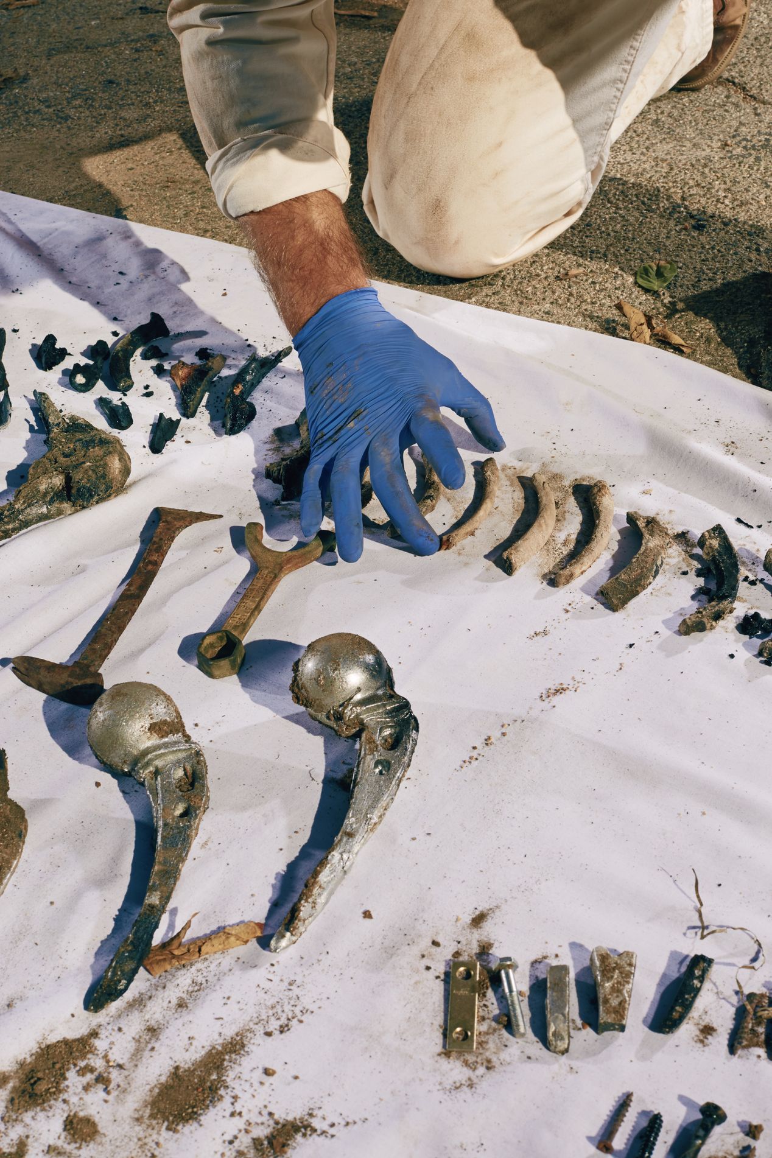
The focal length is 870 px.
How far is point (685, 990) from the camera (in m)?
1.670
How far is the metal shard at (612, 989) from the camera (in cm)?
167.6
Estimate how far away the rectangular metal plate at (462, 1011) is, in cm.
165.6
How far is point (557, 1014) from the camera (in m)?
1.646
